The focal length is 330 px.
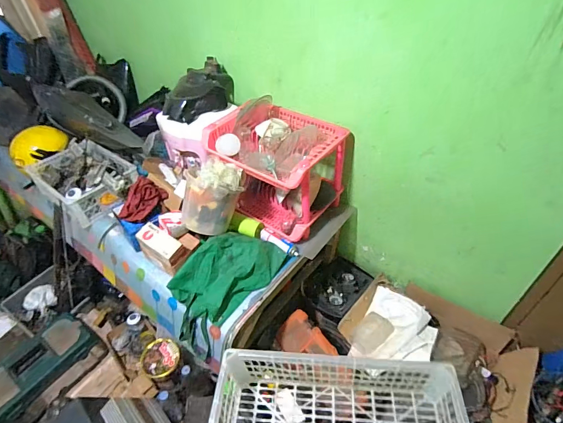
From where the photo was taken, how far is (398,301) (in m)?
1.360

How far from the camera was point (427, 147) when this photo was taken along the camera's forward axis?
105.1 cm

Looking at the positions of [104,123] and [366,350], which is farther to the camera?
[104,123]

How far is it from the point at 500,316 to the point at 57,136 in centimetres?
214.1

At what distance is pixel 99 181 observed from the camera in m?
1.355

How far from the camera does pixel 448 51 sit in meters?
0.882

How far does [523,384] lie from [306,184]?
1007 millimetres

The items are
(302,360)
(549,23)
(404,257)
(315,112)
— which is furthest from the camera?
(404,257)

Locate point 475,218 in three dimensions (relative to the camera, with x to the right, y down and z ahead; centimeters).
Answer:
(63.8, 2.4, 108.2)

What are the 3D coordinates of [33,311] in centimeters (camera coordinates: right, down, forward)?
(-125.3, 50.6, 166.6)

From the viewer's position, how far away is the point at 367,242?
1471 mm

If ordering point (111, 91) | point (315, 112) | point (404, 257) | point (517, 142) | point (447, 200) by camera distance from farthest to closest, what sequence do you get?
1. point (111, 91)
2. point (404, 257)
3. point (315, 112)
4. point (447, 200)
5. point (517, 142)

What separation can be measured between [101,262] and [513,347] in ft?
5.611

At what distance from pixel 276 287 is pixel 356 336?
0.417m

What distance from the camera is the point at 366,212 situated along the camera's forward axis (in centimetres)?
137.3

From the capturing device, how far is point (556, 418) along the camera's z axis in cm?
106.9

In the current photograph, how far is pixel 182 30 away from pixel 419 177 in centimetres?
143.7

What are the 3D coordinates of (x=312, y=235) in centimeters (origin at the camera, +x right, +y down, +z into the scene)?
(12.3, 9.3, 128.8)

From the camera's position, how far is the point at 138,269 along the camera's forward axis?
1234mm

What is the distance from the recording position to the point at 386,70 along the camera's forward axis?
102.0cm

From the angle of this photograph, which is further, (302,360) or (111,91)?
(111,91)

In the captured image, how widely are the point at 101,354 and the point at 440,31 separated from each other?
1.831 meters

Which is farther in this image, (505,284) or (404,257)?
(404,257)
